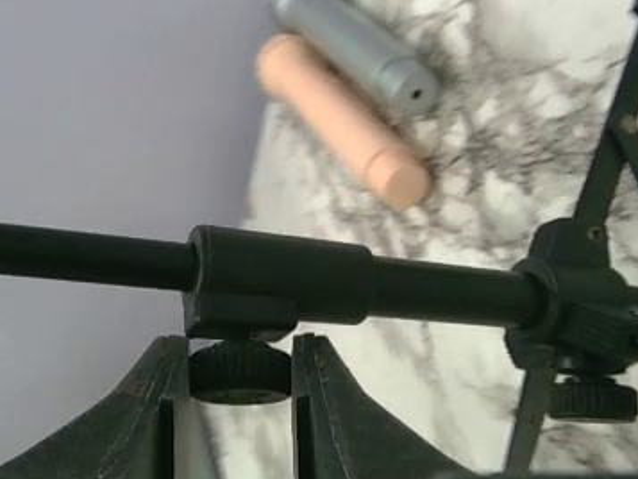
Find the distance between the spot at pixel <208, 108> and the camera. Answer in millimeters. 680 millimetres.
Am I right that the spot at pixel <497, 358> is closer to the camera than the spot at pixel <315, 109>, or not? Yes.
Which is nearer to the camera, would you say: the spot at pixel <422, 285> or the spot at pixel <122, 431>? The spot at pixel <122, 431>.
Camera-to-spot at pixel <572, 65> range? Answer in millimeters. 281 millimetres.
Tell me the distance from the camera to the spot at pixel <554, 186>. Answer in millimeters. 282 millimetres.
